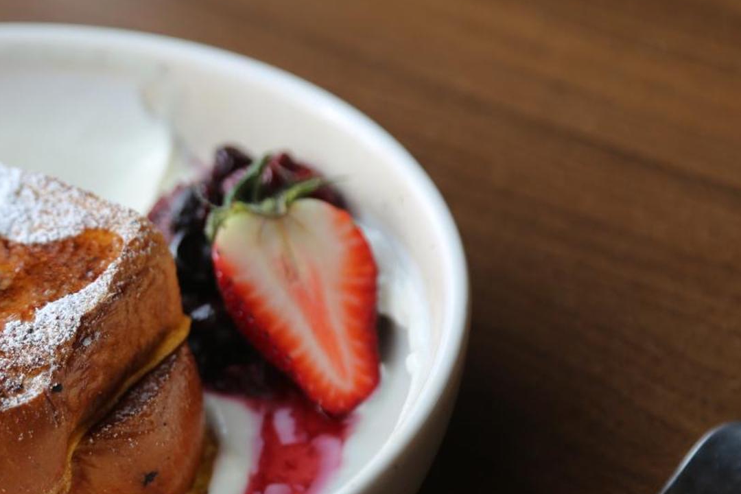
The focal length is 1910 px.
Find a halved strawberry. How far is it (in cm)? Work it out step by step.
Position in the image: (300, 289)
Edges: (242, 180), (357, 405)
Size in pixels = √((357 - 242)² + (405 - 180)²) = 253 px
Physical size ≈ 4.9 cm
Distance from the camera = focal length × physical size / size in pixels = 1910 × 4.9 / 253 = 37.0 cm
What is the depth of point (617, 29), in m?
0.49
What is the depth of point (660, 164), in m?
0.43
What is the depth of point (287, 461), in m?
0.36
